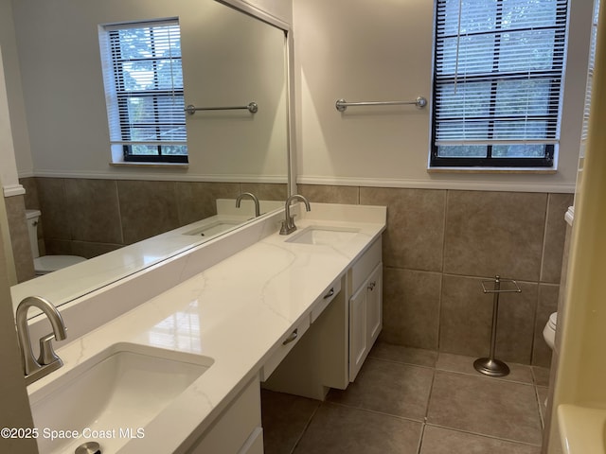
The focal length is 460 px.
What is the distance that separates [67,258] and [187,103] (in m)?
0.78

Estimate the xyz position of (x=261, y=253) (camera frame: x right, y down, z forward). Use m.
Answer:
(-0.21, 0.13, 2.30)

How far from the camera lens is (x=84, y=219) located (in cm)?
148

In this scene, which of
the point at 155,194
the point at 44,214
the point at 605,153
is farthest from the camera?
the point at 155,194

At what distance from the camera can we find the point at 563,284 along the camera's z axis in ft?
4.34

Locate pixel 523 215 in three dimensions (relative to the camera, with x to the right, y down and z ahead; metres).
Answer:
(1.22, -0.07, 2.54)

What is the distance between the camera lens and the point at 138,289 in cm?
162

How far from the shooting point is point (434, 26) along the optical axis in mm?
2516

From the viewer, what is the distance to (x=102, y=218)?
5.01 feet

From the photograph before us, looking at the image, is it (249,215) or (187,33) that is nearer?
(187,33)

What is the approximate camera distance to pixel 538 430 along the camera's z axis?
216 cm

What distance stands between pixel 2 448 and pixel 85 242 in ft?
3.50

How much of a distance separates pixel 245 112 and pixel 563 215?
1786 mm

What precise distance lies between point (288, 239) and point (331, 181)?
55 centimetres

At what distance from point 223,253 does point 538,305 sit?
1800 millimetres

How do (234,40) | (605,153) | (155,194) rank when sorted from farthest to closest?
(234,40), (155,194), (605,153)

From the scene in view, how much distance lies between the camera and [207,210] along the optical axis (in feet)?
6.80

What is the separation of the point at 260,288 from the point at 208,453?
789mm

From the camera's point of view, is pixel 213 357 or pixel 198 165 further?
pixel 198 165

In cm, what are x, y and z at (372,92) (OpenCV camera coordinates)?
(41, -79, 267)

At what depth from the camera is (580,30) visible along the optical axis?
88.2 inches

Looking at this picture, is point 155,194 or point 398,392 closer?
point 155,194

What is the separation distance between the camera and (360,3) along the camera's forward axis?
2.60 metres
